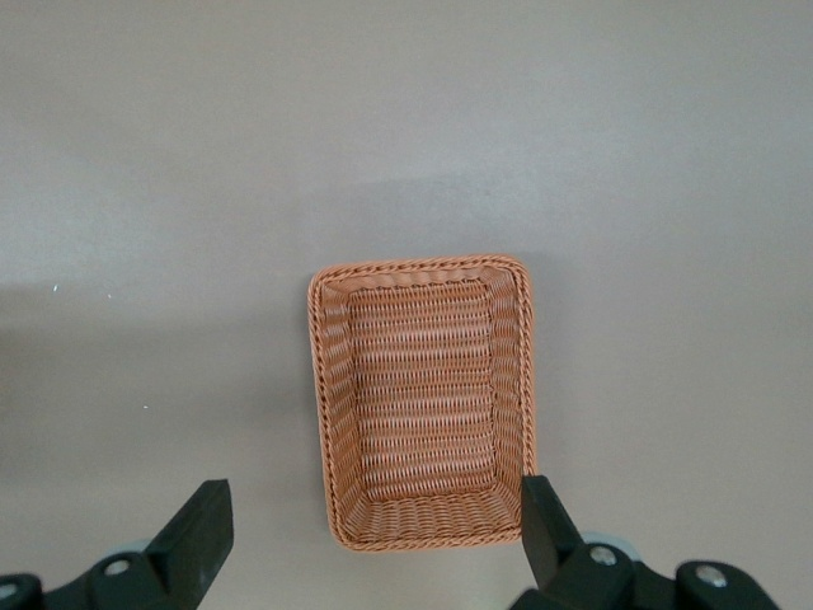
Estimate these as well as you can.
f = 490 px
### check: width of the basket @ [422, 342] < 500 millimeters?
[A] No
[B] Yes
B

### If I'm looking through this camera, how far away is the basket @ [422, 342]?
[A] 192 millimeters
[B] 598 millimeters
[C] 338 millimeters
B

